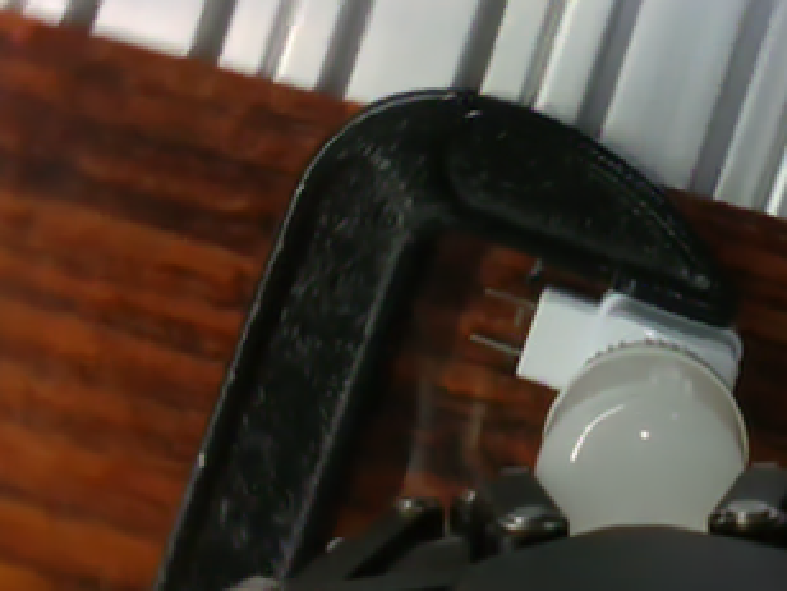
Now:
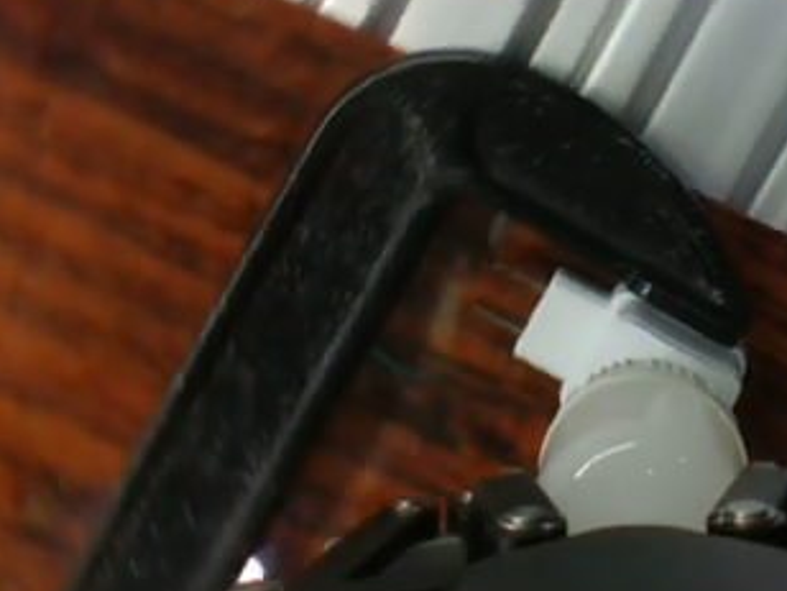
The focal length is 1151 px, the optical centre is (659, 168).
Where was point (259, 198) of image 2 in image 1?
[247, 269]
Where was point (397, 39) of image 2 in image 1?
[352, 93]
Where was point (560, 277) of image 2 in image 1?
[550, 293]
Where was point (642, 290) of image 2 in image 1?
[628, 288]
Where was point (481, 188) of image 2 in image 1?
[459, 218]
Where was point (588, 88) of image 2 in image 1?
[541, 103]
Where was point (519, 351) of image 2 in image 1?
[521, 372]
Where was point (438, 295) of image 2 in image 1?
[435, 332]
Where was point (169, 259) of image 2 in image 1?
[172, 344]
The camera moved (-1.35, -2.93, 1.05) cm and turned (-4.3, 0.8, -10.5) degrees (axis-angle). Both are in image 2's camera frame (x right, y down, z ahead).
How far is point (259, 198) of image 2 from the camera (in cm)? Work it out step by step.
Match in image 1: (247, 269)
Lens distortion: small
Corrected for the turn = (247, 269) rotated by (4.3, -0.8, 10.5) degrees = (226, 105)
Disparity in y = 105 - 198 = -93 px
Pixels from centre = 105 - 168 = -63 px
Depth = (focal length * move down - pixels from centre * move ahead) / disparity = (1151 * (-2.93) - (-63) * 1.05) / (-93) = (-3372.43 - (-66.15)) / (-93) = -3306.28 / (-93) = 35.6 cm
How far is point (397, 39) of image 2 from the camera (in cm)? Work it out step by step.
Match in image 1: (352, 93)
Lens distortion: small
Corrected for the turn = (352, 93) rotated by (4.3, -0.8, 10.5) degrees = (359, -51)
Disparity in y = -51 - 39 = -90 px
Pixels from centre = -51 - 168 = -219 px
Depth = (focal length * move down - pixels from centre * move ahead) / disparity = (1151 * (-2.93) - (-219) * 1.05) / (-90) = (-3372.43 - (-229.95)) / (-90) = -3142.48 / (-90) = 34.9 cm
